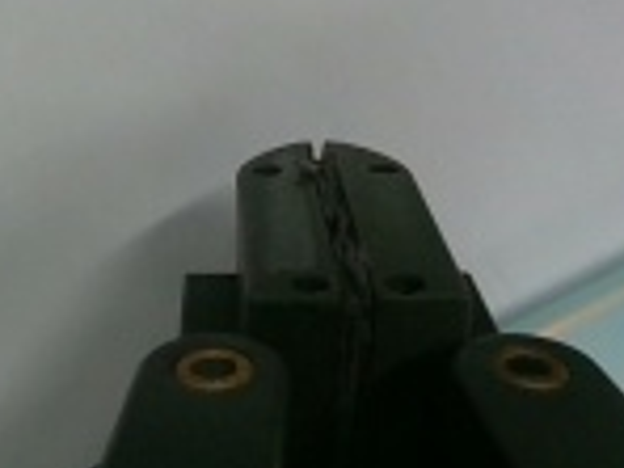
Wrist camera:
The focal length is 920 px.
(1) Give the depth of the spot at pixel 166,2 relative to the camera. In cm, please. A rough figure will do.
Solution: 13 centimeters.
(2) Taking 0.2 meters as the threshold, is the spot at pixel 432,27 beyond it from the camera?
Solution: No.
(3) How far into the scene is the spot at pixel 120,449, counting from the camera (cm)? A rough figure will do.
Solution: 6 centimeters.
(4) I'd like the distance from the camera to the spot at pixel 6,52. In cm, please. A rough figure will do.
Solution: 12 centimeters.
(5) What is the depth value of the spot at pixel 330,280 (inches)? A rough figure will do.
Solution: 3 inches.
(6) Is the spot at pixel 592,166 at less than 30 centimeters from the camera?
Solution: Yes.
